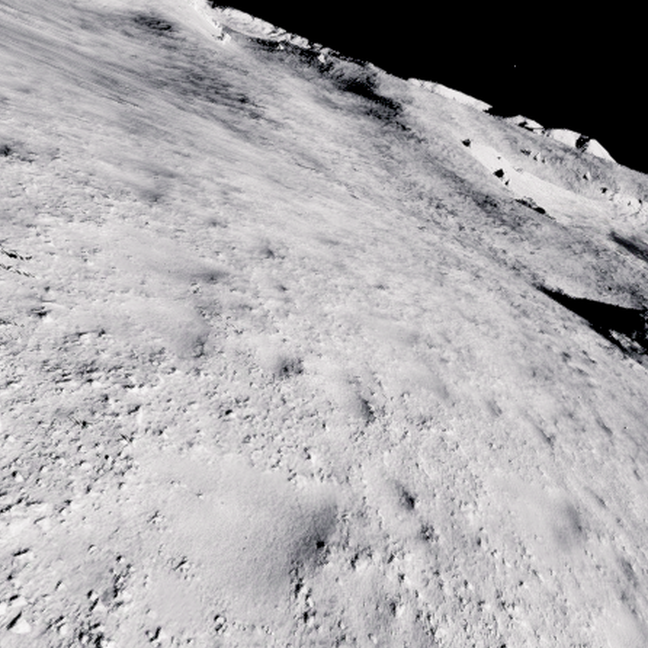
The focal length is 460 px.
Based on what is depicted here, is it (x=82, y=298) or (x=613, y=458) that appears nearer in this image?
(x=82, y=298)

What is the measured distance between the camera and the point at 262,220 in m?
10.3

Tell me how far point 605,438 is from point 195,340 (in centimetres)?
896

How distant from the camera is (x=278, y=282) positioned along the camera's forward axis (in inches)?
304

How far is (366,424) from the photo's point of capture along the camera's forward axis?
5.41 m

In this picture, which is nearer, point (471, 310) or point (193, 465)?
point (193, 465)

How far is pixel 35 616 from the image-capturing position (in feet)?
7.27

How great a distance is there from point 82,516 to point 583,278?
2115 inches

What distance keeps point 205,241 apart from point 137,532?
5436 millimetres

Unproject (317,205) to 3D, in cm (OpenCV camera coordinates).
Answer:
(-24, -374, 1526)

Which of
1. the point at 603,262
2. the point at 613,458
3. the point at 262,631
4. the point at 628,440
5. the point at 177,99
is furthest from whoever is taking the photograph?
the point at 603,262

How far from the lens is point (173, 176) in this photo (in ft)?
31.7

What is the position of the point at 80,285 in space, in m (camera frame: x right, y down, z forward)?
(-2.54, -0.39, 4.81)

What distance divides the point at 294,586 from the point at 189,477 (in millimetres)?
1106

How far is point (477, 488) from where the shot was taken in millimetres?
5452

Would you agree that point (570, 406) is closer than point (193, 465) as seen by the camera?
No

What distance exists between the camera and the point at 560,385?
11540mm

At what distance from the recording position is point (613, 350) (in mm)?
22543

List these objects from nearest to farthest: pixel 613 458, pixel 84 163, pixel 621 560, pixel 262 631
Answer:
pixel 262 631, pixel 621 560, pixel 84 163, pixel 613 458

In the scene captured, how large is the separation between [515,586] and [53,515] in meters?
4.05

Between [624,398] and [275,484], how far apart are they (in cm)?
1388

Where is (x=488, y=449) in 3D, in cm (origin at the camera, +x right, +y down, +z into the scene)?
(232, 179, 651)

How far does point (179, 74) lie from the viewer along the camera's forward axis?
2011 inches
